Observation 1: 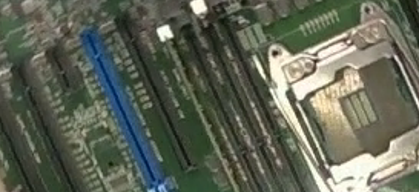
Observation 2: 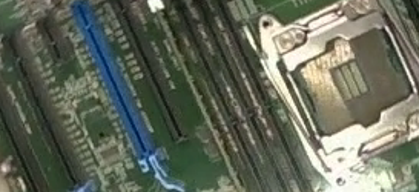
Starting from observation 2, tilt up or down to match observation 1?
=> up
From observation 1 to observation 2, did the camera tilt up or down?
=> down
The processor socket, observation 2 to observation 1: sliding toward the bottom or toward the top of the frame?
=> toward the bottom
